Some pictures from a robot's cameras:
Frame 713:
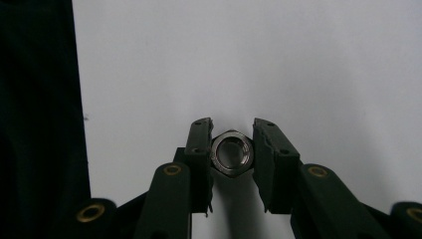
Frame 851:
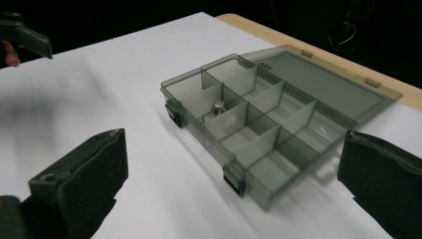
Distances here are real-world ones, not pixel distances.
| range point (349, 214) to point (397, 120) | 16 centimeters |
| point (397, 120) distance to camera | 27 centimeters |
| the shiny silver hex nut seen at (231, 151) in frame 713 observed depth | 9 centimeters |
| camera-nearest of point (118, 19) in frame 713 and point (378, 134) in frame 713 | point (378, 134) in frame 713 |
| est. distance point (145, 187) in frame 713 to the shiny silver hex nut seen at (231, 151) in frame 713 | 5 centimeters |
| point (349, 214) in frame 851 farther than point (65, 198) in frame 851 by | 14 centimeters |
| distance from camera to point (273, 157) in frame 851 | 24 centimeters |
